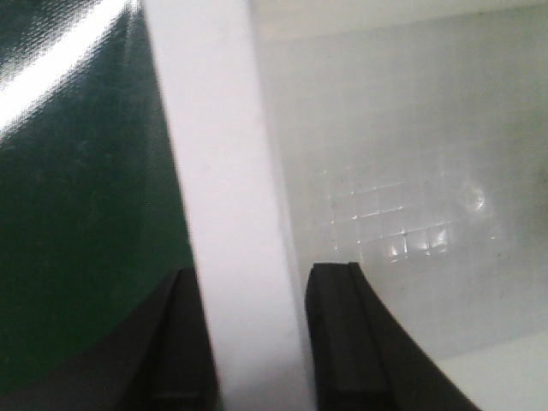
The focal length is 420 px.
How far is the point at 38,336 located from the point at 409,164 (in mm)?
296

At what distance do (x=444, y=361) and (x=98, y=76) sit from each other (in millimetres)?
334

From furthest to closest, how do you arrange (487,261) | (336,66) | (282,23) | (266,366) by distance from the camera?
(487,261) > (336,66) > (282,23) > (266,366)

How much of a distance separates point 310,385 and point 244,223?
3.5cm

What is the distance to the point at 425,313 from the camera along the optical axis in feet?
1.042

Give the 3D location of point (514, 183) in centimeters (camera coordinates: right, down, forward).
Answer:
(19.0, -0.2, 32.2)

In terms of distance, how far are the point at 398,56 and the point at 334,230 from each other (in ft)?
0.430

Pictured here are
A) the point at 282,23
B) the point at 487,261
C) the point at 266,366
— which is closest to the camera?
the point at 266,366

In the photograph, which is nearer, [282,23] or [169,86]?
[169,86]

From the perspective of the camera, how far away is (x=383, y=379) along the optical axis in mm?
70

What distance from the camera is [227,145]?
0.090 meters

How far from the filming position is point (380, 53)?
297 millimetres

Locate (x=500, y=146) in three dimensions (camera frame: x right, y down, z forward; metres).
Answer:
(0.178, -0.030, 0.320)

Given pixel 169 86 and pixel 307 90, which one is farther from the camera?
pixel 307 90

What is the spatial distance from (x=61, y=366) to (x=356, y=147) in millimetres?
258

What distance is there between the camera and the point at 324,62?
29.4 cm

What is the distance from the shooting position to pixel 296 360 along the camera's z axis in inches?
3.28

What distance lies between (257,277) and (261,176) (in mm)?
21

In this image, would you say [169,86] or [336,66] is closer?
[169,86]

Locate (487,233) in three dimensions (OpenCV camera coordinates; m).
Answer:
(0.169, 0.035, 0.320)

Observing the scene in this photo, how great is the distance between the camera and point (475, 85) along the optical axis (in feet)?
1.027

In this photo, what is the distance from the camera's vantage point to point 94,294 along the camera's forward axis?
316 mm

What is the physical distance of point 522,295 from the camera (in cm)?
32.7
